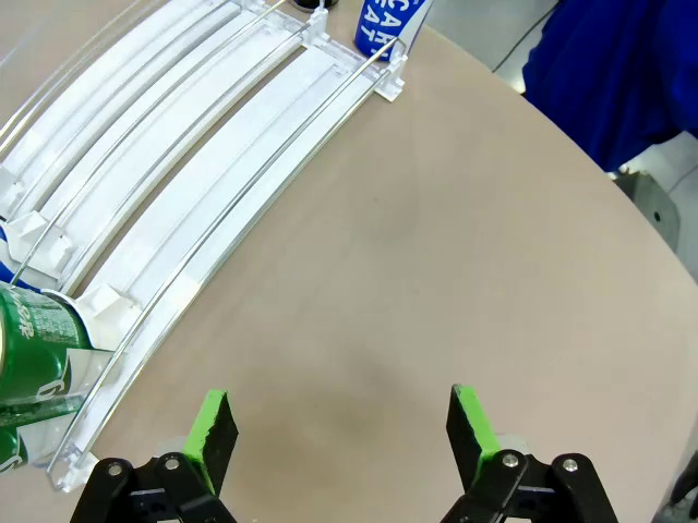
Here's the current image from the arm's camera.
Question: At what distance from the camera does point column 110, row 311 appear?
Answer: 20.4 cm, roughly.

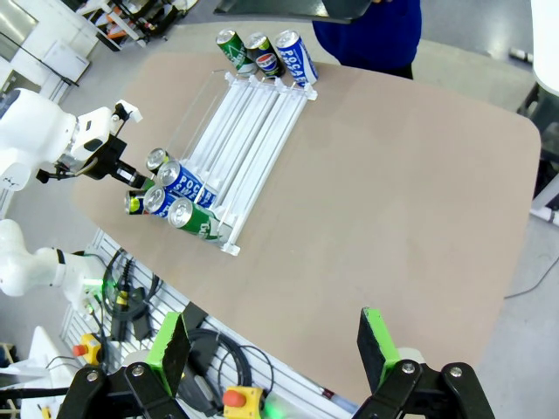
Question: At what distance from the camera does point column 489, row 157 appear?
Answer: 47.4 cm, roughly.

